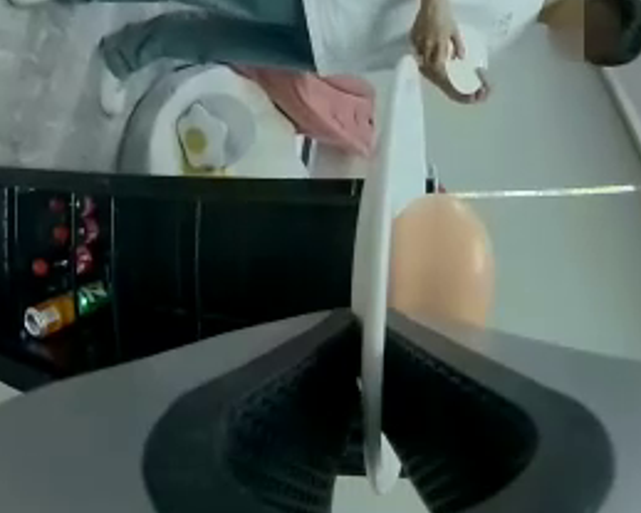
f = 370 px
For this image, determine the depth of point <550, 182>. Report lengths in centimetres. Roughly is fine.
183 cm
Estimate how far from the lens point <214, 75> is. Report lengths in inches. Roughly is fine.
52 in
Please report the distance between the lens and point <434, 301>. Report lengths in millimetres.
125 mm
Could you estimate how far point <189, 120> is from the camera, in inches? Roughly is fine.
49 in
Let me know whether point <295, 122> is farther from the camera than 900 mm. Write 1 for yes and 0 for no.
1
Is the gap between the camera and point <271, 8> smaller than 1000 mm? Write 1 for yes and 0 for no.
1
